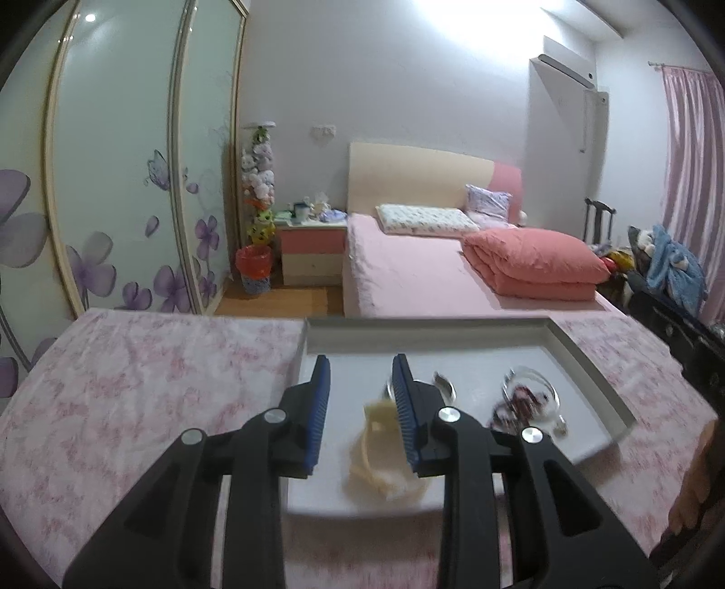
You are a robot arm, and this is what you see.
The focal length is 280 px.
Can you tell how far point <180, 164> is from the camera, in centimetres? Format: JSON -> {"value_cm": 104.1}
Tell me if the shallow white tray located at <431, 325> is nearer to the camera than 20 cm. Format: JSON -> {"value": false}
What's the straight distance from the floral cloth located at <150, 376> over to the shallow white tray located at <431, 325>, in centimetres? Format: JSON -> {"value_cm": 32.4}
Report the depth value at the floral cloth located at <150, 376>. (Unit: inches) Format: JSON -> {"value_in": 9.0}
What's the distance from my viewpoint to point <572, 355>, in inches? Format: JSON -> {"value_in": 10.6}
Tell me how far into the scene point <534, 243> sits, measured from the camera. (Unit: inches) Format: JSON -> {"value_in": 42.8}
